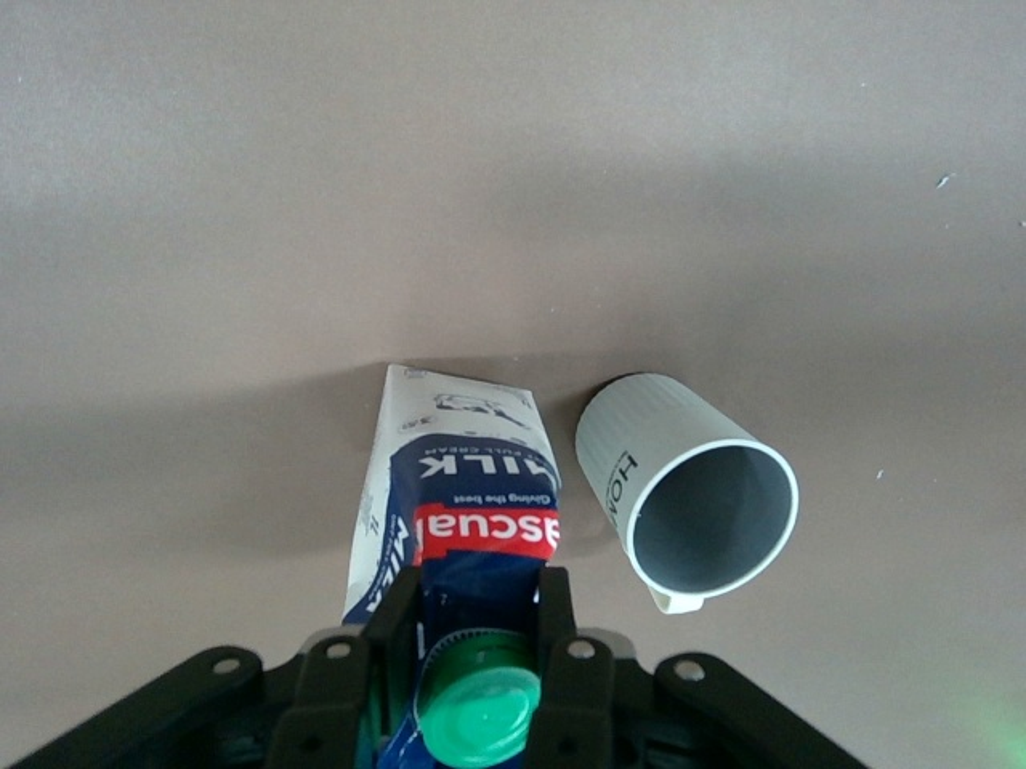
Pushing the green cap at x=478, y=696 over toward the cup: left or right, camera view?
right
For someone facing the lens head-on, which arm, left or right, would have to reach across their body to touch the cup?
right
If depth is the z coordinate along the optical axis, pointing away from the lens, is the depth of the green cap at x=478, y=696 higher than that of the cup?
no
